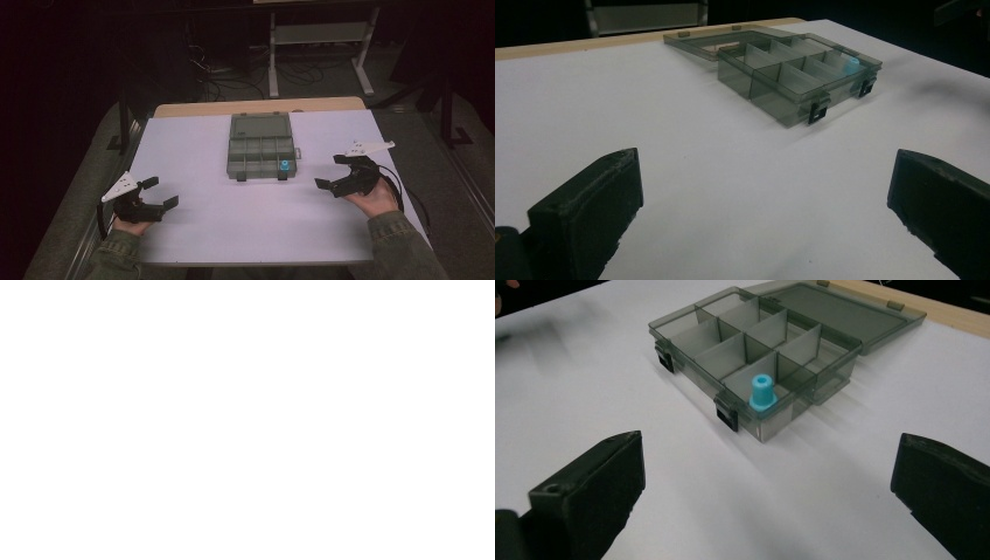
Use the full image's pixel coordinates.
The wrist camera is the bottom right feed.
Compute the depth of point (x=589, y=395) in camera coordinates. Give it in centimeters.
29.0 cm.

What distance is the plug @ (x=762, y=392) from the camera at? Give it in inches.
8.5 in.

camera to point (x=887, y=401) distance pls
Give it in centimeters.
23.6 cm.

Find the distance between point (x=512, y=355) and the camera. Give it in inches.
14.4 in.

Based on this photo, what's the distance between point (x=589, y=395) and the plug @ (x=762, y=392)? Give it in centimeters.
20.7 cm.

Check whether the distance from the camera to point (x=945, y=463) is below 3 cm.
No.

